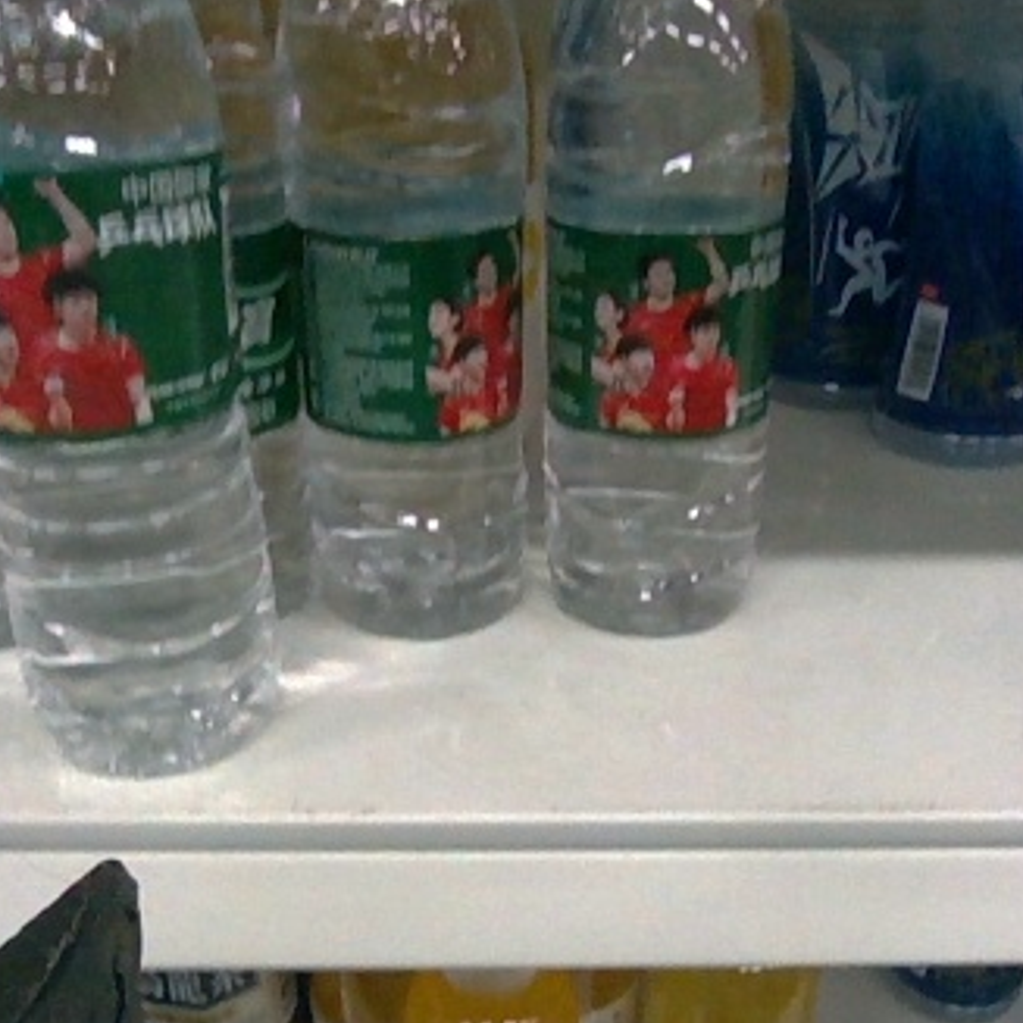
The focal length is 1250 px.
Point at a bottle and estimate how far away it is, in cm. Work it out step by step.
Pixel: (402, 54)
Edges: (307, 240), (516, 230)
Size in the image = √((516 - 307)² + (240 - 230)²) = 209 px
True size ≈ 5.2 cm
Distance from the camera = focal length × true size / size in the image = 1250 × 5.2 / 209 = 31.1 cm
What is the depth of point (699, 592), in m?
0.360
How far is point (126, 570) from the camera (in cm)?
27.6
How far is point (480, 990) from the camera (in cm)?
43.0
